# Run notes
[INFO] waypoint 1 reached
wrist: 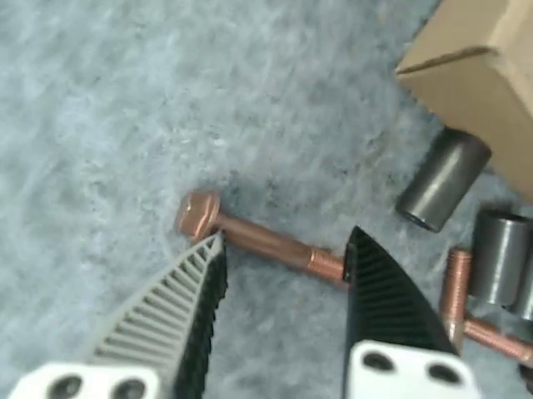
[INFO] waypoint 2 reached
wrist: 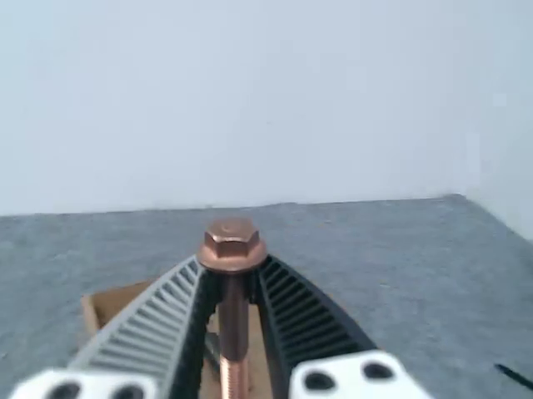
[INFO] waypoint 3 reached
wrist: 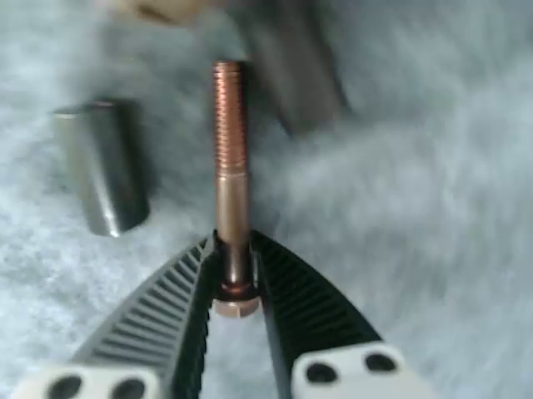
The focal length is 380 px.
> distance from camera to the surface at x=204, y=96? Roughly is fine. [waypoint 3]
10 centimetres.
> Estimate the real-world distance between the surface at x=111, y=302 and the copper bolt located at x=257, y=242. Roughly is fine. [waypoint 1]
They're about 6 centimetres apart.
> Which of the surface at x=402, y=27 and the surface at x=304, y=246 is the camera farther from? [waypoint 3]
the surface at x=304, y=246
